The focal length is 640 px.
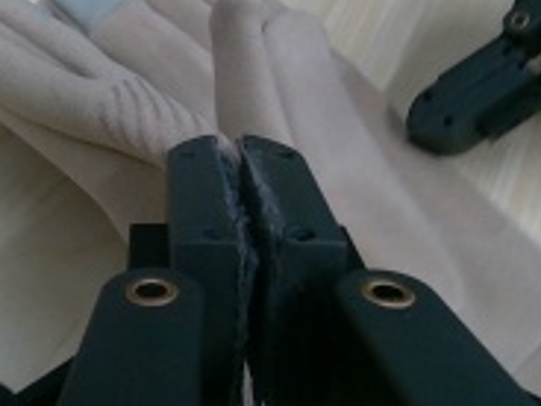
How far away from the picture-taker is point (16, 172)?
18.2 centimetres

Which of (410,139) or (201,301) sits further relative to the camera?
(410,139)

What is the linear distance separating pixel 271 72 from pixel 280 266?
0.122 m

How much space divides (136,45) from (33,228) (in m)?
0.065

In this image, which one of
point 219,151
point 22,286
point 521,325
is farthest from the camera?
point 521,325

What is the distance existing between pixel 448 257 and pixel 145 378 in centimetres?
16.5

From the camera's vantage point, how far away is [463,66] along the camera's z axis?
0.215 m

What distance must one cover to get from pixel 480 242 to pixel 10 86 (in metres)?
0.154

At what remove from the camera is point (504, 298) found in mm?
213

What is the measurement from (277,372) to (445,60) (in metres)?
0.218

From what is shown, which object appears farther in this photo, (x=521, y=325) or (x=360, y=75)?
(x=360, y=75)

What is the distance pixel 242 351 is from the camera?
87 mm

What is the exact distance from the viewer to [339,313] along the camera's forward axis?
0.075 m

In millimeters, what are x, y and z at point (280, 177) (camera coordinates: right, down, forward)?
(1, -4, 98)

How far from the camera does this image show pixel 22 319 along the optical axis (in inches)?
6.41

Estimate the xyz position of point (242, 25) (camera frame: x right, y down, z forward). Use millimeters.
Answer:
(-9, -54, 193)

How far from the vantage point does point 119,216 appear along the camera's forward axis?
0.164 metres

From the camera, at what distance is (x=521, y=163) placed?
9.91 inches

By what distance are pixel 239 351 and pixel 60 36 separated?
11.1 centimetres

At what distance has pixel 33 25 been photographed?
0.524 ft

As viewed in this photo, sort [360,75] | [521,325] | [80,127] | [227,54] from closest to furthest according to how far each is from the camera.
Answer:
[80,127] < [227,54] < [521,325] < [360,75]

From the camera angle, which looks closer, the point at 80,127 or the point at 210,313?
the point at 210,313

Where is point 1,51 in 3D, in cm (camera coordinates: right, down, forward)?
(-6.7, -3.8, 14.9)
